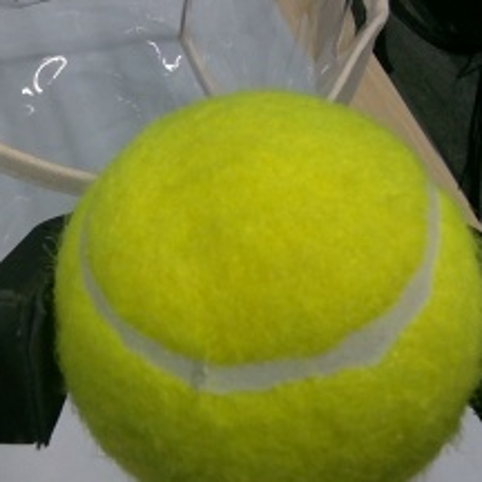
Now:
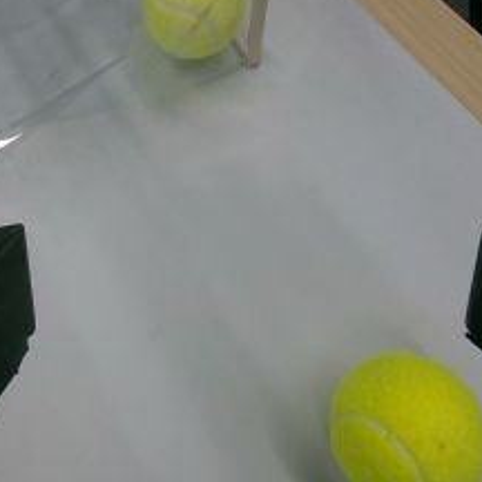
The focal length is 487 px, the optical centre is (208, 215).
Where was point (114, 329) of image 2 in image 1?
out of view
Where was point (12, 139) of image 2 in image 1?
hidden
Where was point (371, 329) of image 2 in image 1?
out of view
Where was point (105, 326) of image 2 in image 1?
out of view
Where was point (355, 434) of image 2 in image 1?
out of view
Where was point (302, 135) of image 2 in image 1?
hidden
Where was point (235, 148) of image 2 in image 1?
hidden
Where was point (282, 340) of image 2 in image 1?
out of view
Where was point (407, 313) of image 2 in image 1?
out of view
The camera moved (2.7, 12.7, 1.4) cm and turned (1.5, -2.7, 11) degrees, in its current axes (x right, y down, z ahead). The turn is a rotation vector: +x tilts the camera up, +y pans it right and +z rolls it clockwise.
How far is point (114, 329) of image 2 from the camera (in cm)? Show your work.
Same point in image 1: out of view, so can't triangulate
Depth by eye ≈ 26.3 cm
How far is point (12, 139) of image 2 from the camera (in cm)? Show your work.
Same point in image 1: hidden, so can't triangulate
Depth by eye ≈ 31.7 cm
